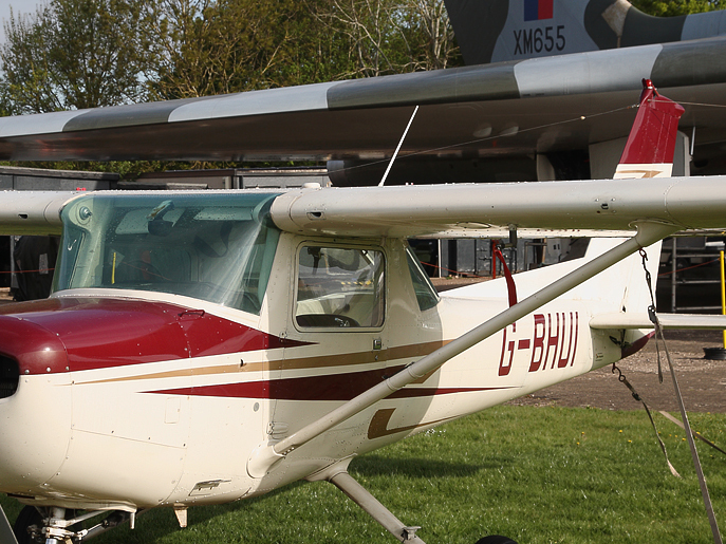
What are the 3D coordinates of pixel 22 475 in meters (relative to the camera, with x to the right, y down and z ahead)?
(-1.37, 0.82, 3.91)

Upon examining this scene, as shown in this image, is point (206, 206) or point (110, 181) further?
point (110, 181)

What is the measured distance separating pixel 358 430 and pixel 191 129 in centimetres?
1075

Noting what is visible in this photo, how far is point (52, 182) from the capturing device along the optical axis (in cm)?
3111

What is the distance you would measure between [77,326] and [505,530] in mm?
3822

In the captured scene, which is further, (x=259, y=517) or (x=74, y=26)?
(x=74, y=26)

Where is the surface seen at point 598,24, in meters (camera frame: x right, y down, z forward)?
(4.07, -4.31, 18.18)

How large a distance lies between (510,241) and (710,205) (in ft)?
4.10

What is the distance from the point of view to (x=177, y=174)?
104ft

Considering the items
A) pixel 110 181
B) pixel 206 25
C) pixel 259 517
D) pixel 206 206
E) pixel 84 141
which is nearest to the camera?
pixel 206 206

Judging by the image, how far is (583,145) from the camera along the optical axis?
55.1 feet

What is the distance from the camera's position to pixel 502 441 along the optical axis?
10056mm

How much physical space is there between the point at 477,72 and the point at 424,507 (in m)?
7.21

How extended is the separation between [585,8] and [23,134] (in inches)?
392

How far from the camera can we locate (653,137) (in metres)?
6.83

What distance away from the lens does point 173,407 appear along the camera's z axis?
14.2 ft

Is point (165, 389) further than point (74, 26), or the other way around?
point (74, 26)

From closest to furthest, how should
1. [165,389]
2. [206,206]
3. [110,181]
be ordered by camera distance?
[165,389] < [206,206] < [110,181]

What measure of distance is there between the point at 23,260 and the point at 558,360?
17.3 meters

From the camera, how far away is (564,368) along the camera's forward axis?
24.1ft

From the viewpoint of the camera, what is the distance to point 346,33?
46732 mm

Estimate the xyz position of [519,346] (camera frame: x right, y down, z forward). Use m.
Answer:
(1.02, 0.50, 6.77)

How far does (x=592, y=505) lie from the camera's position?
7.62 meters
